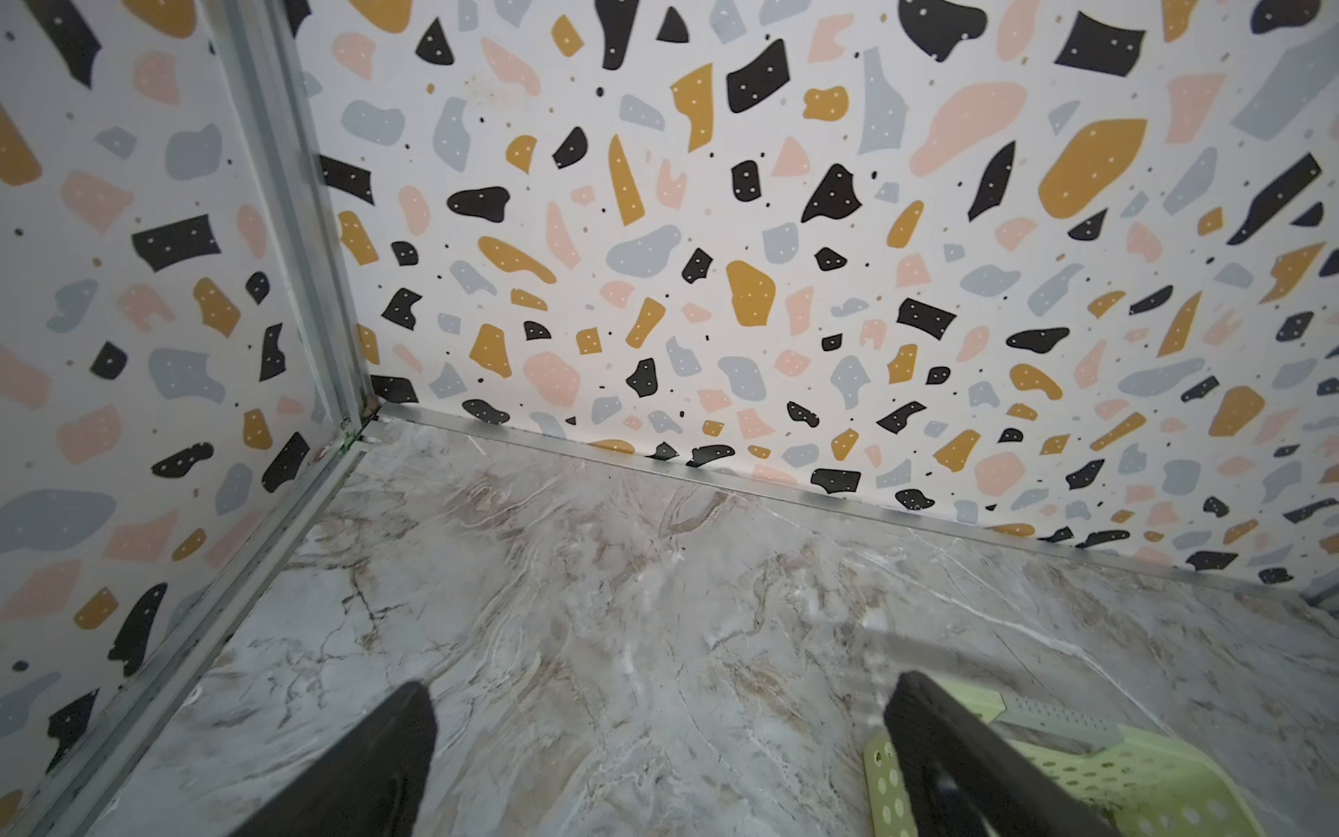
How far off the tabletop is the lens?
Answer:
34.4 cm.
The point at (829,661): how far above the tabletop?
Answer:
0.0 cm.
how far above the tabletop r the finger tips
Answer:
24.5 cm.
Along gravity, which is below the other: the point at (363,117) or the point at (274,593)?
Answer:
The point at (274,593).
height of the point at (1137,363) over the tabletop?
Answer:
20.1 cm.
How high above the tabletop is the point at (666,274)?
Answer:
18.0 cm.
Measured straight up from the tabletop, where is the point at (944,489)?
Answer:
2.0 cm.
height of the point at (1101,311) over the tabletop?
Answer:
23.5 cm.
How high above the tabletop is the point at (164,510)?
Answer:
3.2 cm.
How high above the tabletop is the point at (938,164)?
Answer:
30.0 cm.
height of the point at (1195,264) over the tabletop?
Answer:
28.4 cm.
